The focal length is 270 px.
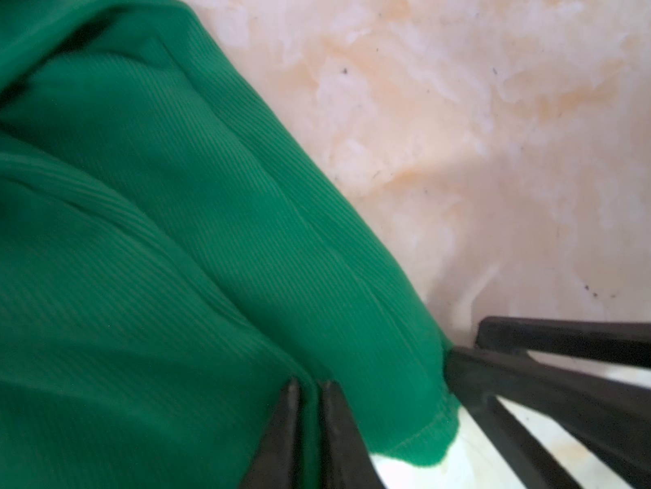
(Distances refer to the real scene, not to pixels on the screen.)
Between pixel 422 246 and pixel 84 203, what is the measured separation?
4.63 inches

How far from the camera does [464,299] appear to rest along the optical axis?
0.12 metres

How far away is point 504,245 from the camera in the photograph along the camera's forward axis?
0.12 metres

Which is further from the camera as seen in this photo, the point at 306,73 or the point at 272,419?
the point at 306,73

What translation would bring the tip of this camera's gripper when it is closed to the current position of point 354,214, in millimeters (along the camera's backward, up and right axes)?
(-8, 60, 17)

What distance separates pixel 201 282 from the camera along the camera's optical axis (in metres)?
0.08

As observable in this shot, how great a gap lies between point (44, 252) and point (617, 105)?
24.3 cm

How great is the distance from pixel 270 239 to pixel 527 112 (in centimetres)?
13.1

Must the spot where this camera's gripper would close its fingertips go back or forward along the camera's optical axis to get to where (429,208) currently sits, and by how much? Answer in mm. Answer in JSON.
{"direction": "forward", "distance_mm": 24}

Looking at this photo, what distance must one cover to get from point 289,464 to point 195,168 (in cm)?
8.4

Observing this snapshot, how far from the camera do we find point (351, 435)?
70mm

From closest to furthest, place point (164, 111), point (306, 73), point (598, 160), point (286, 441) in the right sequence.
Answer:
point (286, 441) → point (164, 111) → point (306, 73) → point (598, 160)

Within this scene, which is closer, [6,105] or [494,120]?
[6,105]

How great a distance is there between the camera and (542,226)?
0.13m

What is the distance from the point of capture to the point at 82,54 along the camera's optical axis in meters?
0.08

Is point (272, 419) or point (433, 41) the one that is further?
point (433, 41)

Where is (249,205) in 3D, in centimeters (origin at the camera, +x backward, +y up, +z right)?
(-9.3, 1.3, -2.6)

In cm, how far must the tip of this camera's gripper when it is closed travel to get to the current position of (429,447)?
4.7

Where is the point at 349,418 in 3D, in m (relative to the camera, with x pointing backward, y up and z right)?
(-0.076, -0.044, 0.006)

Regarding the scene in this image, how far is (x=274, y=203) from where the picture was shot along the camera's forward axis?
3.77 inches

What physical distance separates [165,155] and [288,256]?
53 millimetres

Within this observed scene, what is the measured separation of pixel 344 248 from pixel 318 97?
0.06m

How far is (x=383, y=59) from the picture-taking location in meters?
0.12

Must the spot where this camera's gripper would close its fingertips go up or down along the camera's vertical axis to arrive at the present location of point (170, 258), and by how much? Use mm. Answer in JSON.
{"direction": "up", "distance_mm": 46}

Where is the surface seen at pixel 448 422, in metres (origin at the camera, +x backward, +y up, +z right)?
(-0.101, -0.059, 0.043)

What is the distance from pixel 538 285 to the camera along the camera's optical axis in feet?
0.42

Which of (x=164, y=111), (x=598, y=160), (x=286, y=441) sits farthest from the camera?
(x=598, y=160)
